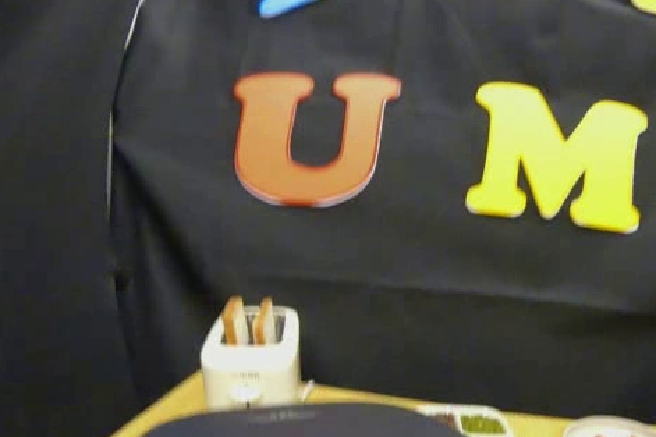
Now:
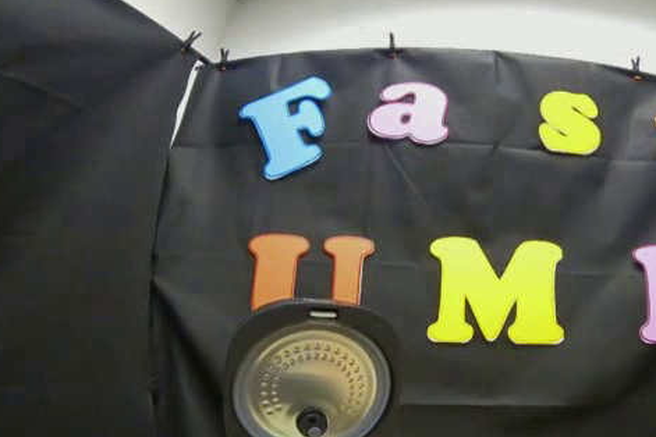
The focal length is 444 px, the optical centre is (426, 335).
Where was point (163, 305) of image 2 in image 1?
[126, 168]
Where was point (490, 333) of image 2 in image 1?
[548, 208]
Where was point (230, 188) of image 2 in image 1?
[216, 31]
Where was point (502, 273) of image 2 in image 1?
[569, 134]
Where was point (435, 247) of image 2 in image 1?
[483, 93]
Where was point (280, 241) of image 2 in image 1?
[275, 82]
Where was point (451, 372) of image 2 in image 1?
[493, 252]
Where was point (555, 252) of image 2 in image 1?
[638, 120]
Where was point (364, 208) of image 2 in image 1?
[390, 45]
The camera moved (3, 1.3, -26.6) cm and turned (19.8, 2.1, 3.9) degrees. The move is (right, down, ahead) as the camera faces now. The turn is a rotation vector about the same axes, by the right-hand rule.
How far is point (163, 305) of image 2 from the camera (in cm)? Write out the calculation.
In image 1: (126, 168)
Lens distortion: too large to triangulate
Depth by eye ≈ 107.6 cm
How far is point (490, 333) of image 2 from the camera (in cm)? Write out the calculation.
In image 1: (548, 208)
Lens distortion: too large to triangulate
Depth by eye ≈ 114.4 cm
